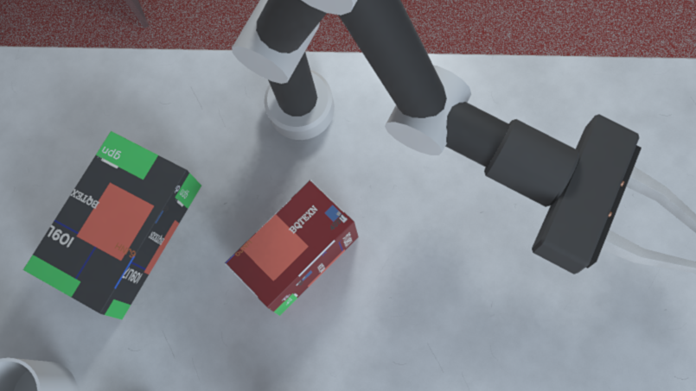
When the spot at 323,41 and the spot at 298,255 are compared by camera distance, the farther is the spot at 323,41.
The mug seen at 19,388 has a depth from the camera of 0.764 m.
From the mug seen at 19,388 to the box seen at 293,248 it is 0.331 m.
